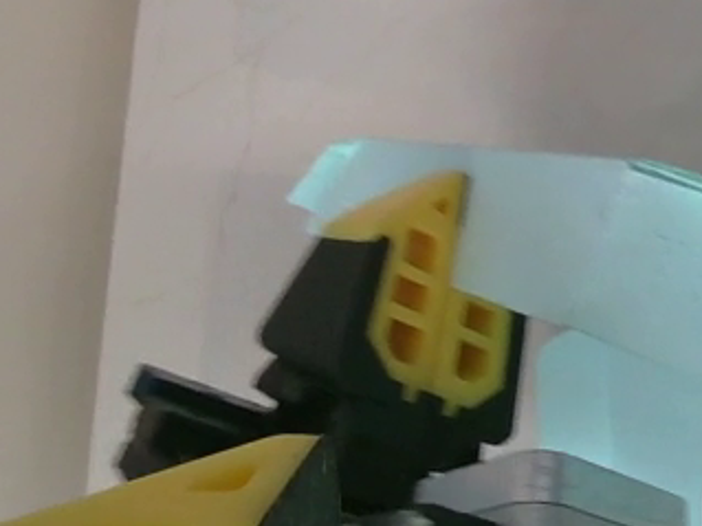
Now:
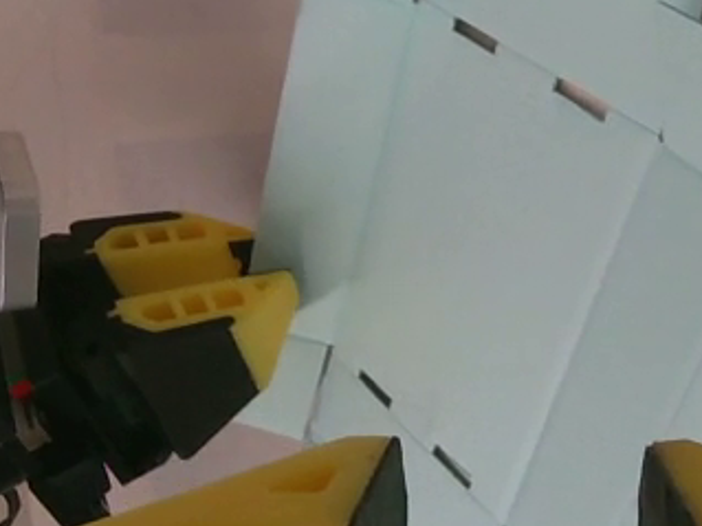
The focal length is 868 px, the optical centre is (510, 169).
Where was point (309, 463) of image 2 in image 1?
on the gripper
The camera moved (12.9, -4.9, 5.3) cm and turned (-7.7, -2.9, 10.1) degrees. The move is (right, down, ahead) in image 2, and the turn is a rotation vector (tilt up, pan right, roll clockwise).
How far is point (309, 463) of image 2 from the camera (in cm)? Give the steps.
Same point in image 1: it moves with the camera, so can't triangulate
Depth by eye ≈ 8.3 cm
